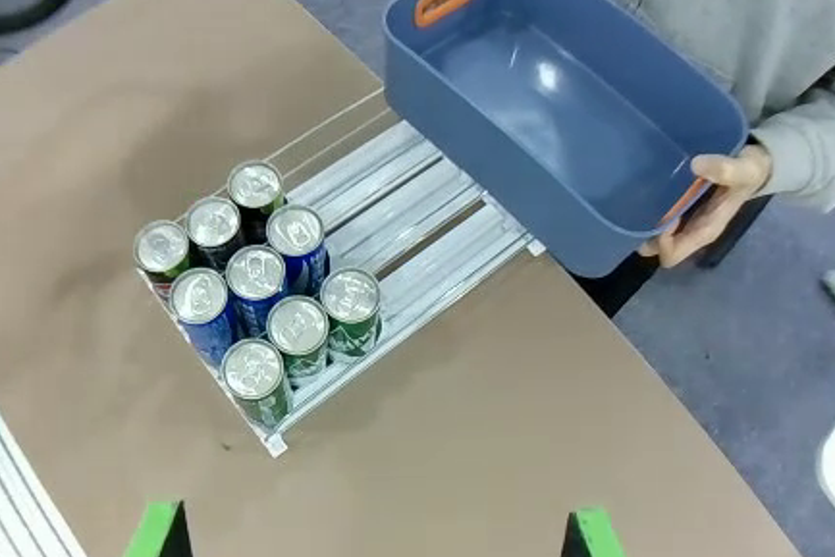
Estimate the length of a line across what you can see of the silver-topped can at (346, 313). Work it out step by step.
Real size ≈ 4.4 cm
Opposite edges: (326, 313), (378, 313)
Size in the image = 378 - 326 = 52 px
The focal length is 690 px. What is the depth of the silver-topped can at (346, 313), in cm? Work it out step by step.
Distance = focal length * real size / size in the image = 690 * 4.4 / 52 = 58.4 cm
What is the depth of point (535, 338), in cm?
73.0
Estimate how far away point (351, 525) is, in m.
0.66
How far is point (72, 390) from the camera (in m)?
0.70
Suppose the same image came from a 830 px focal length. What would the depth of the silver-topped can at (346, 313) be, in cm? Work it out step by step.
Distance = focal length * real size / size in the image = 830 * 4.4 / 52 = 70.2 cm
